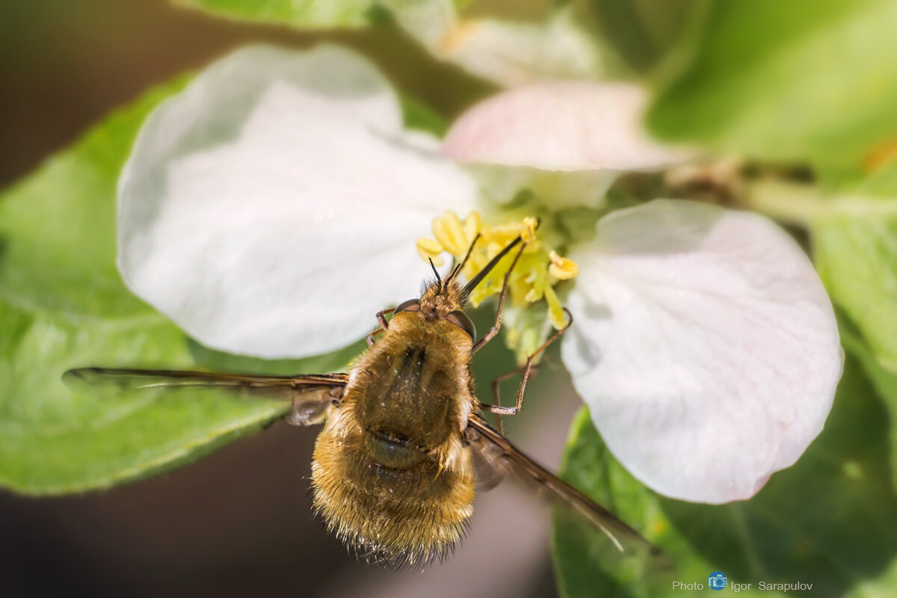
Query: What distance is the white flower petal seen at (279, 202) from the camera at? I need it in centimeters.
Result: The depth is 5.7 centimeters.
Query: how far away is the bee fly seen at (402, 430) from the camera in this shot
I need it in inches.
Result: I'd estimate 2.1 inches.
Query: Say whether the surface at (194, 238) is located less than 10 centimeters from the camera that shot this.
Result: yes
